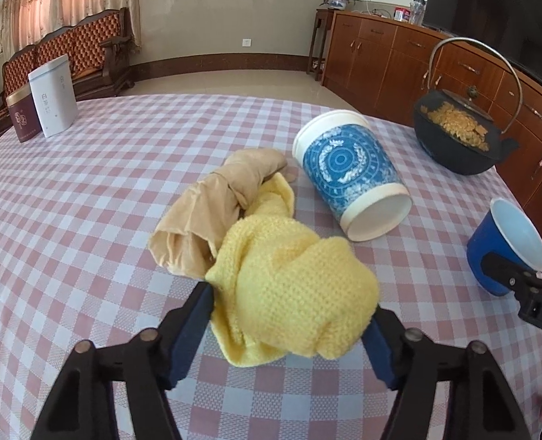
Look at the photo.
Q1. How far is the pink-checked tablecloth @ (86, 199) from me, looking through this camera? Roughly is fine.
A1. 18 centimetres

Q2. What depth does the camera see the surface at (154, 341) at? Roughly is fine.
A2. 7 centimetres

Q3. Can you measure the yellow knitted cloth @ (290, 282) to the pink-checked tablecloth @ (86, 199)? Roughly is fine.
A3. 20 centimetres

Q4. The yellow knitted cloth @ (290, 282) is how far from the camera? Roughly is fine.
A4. 8 centimetres

